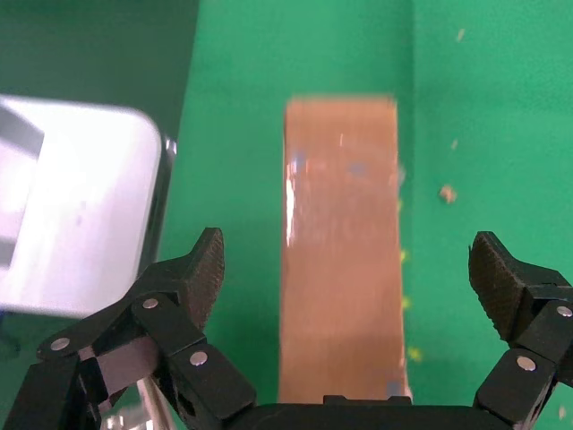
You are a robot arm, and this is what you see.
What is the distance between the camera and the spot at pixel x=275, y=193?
14.0 inches
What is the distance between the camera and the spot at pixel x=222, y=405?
2.8 inches
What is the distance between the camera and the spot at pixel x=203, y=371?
3.1 inches
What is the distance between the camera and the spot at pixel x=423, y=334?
12.9 inches
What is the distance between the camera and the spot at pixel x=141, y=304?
4.1 inches
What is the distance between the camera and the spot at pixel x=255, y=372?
12.8 inches
